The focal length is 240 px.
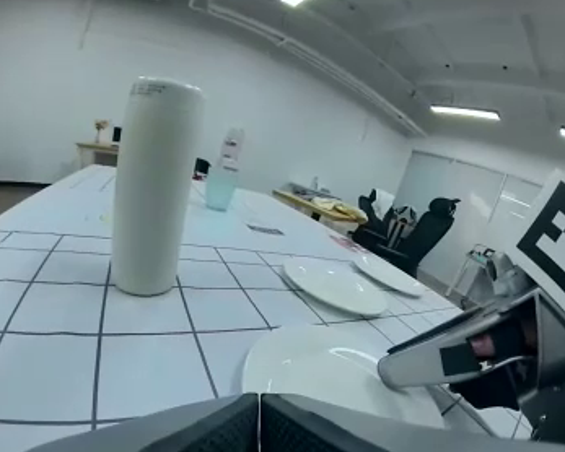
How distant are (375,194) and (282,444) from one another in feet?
10.997

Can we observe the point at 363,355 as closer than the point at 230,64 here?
Yes

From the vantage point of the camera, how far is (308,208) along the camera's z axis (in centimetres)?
189.3

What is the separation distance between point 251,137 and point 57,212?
387.5 cm

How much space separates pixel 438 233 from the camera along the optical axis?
174.0cm

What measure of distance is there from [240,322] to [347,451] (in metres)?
0.160

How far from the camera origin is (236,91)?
142.26 inches

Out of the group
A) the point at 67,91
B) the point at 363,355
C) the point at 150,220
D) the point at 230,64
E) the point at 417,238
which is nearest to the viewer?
the point at 150,220

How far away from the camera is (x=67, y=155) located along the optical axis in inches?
105.58

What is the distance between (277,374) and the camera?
0.146 meters

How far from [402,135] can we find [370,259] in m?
5.812

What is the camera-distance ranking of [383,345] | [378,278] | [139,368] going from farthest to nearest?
[378,278], [383,345], [139,368]

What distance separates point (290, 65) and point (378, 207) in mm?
2725

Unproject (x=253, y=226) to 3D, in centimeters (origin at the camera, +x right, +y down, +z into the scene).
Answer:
(-6.4, 0.1, 54.3)

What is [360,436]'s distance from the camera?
0.192 ft

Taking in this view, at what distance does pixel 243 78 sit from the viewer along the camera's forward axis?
360.3 centimetres

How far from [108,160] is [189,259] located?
356.7 centimetres

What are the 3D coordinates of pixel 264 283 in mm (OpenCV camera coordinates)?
(-21, 69, 290)

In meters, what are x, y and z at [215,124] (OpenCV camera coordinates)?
(-0.973, -1.562, 3.604)

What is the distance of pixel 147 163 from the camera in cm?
16.2

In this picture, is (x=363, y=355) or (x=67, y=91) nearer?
(x=363, y=355)

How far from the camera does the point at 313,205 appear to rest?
190.0 cm

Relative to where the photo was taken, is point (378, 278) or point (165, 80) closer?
point (165, 80)
